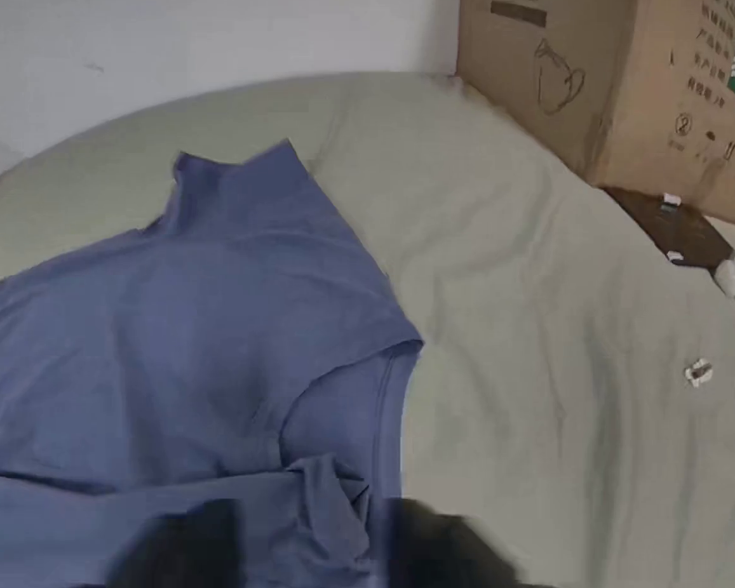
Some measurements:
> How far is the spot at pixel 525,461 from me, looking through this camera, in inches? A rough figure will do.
approx. 8 in
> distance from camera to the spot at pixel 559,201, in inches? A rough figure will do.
approx. 16 in
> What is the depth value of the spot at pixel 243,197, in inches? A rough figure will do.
approx. 15 in
